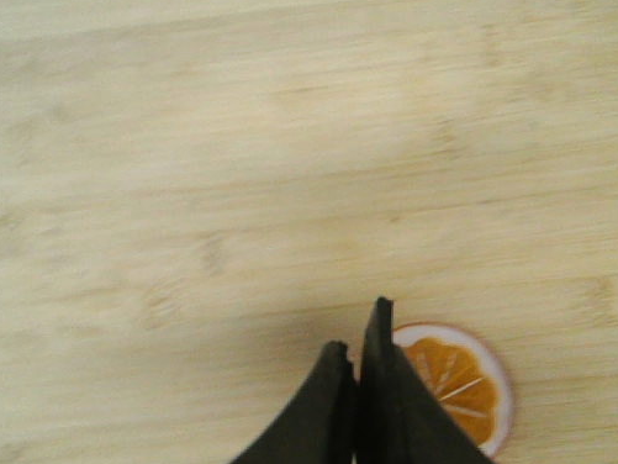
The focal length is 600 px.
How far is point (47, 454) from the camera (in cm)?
23.6
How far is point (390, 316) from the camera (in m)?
0.133
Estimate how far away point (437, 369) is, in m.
0.235
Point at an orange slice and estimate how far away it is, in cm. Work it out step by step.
Location: (464, 377)
Edge pixels: (423, 323), (508, 431)
Size in the image = √((508 - 423)² + (431 - 323)²) = 137 px
Actual size ≈ 5.2 cm
Distance from the camera = focal length · actual size / size in the image = 600 · 5.2 / 137 = 22.8 cm
